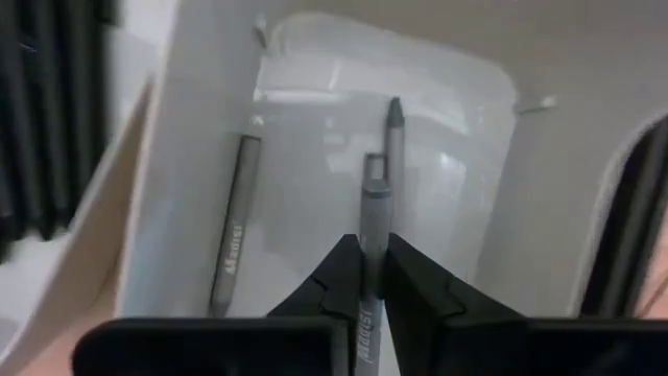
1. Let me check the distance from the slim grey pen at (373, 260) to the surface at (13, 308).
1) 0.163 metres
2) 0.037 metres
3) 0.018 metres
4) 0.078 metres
1)
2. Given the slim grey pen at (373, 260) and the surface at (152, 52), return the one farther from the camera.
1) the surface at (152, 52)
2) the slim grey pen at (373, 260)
1)
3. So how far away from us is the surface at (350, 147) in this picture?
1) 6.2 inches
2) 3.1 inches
1)
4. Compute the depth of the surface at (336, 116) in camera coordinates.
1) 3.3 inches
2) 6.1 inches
2)
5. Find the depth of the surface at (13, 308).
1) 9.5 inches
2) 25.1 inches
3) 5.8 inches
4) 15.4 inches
3)
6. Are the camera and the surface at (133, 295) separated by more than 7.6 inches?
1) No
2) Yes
1)
